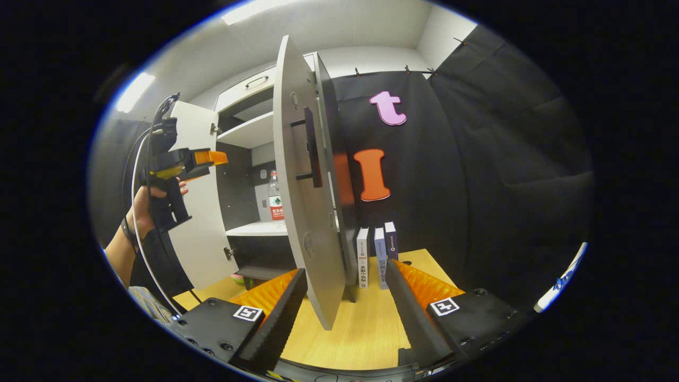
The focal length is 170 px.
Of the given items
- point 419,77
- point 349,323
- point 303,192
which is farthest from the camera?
point 419,77

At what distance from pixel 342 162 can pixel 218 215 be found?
0.577 meters

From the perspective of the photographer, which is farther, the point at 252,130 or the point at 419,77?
the point at 419,77

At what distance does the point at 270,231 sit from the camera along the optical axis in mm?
570

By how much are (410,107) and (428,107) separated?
122 mm

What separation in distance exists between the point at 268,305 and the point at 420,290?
0.099 meters

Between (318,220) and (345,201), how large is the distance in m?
0.209

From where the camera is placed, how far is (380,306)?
1.539 ft

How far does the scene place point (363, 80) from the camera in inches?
34.59

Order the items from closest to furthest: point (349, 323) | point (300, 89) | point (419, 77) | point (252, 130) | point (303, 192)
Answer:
1. point (303, 192)
2. point (300, 89)
3. point (349, 323)
4. point (252, 130)
5. point (419, 77)

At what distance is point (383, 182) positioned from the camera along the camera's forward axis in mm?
883

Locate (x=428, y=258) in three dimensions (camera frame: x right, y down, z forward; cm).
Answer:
(49.1, 39.7, 79.7)

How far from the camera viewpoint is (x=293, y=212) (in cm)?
23.5

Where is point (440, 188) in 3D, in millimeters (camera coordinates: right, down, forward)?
(553, -45, 832)

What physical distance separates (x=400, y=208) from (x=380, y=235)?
35.1 centimetres

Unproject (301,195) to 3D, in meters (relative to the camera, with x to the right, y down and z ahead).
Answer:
(-0.064, 0.001, 0.271)

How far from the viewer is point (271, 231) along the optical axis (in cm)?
56.8

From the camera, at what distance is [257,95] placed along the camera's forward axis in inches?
21.68

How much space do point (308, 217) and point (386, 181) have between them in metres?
0.680

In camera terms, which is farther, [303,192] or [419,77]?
[419,77]

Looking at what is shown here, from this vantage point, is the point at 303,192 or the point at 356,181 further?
the point at 356,181

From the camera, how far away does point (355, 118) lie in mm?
876

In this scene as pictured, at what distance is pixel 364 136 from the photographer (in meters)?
0.877
